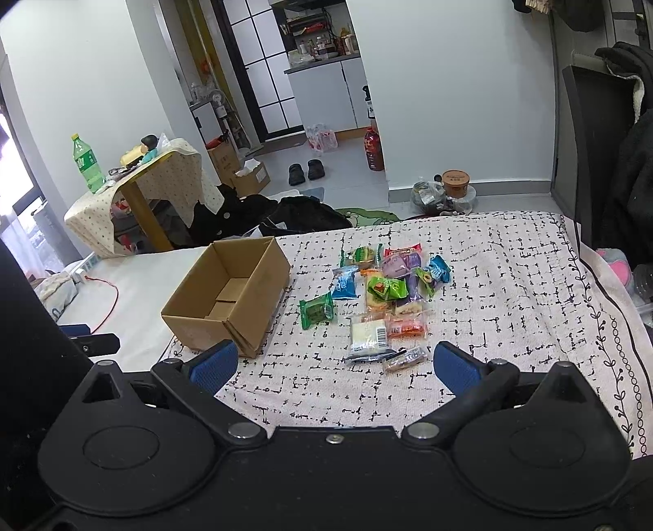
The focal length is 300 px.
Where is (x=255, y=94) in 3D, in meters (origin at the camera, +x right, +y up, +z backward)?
(-0.877, 1.932, -2.888)

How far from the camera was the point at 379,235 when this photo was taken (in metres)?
0.61

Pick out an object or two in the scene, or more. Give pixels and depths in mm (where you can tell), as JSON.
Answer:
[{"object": "empty open cardboard box", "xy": [229, 300]}, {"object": "draped table", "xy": [135, 196], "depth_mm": 984}, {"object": "green packet", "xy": [316, 311], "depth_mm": 481}, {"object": "white packet", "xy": [368, 335], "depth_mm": 415}, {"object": "small clear-wrapped bar", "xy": [404, 360]}]

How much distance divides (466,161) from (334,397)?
1.41 meters

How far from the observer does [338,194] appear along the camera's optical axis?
1.82 m

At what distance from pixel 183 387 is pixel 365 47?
1.48m

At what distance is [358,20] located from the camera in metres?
1.01

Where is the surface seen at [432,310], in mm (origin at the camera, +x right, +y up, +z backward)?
(148, -62, -443)

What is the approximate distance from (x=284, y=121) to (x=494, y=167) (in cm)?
246.8

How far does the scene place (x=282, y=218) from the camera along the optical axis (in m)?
1.29

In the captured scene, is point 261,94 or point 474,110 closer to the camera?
point 474,110

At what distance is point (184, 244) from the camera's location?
1602 millimetres

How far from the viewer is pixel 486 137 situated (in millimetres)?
1272

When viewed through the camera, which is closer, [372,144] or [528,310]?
[528,310]

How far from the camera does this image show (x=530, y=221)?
499mm

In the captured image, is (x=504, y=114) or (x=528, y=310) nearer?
(x=528, y=310)

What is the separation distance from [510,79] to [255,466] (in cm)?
157.5

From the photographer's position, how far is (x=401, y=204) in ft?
5.15
